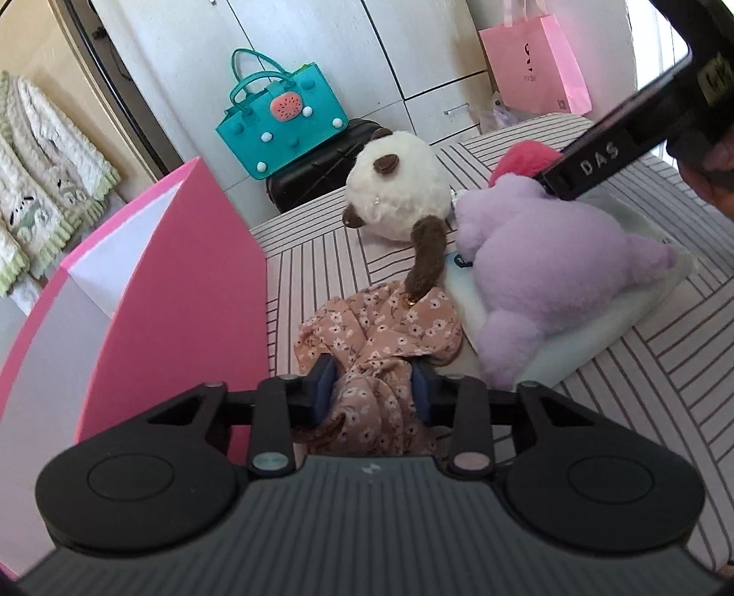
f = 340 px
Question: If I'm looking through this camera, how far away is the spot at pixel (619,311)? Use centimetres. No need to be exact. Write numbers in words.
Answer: twelve centimetres

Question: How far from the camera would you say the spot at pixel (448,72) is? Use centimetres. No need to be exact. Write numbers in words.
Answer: ninety-two centimetres

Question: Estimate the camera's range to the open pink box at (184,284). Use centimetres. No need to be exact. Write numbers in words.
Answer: fourteen centimetres

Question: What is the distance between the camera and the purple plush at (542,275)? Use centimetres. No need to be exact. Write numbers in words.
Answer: twelve centimetres

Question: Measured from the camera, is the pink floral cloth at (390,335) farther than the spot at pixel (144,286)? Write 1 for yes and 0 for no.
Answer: 1

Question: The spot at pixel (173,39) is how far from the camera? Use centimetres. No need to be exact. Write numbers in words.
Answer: sixty-four centimetres

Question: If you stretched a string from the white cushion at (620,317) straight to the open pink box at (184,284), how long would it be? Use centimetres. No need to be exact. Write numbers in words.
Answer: twenty centimetres

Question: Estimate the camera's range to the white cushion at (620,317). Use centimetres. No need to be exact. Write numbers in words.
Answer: twelve centimetres

